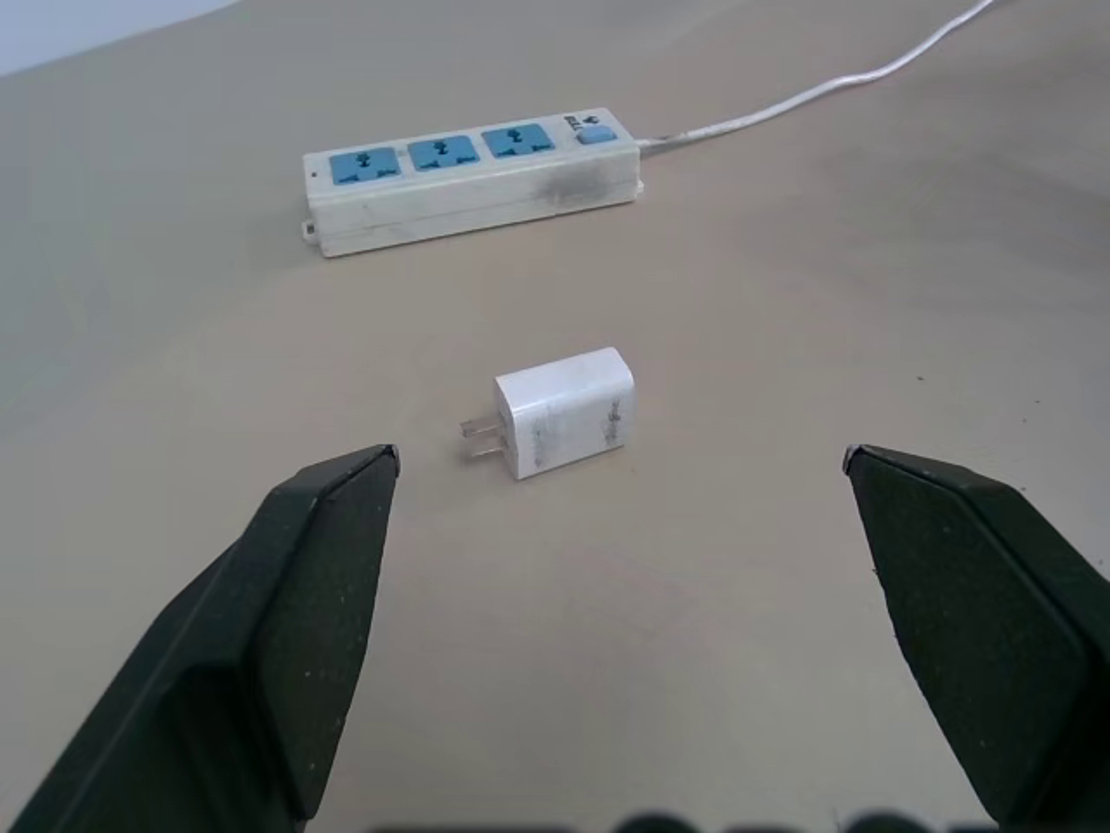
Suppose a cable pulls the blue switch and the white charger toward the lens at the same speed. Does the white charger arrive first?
Yes.
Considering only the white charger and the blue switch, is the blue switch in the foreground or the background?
The background.
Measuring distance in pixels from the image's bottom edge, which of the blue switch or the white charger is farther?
The blue switch.
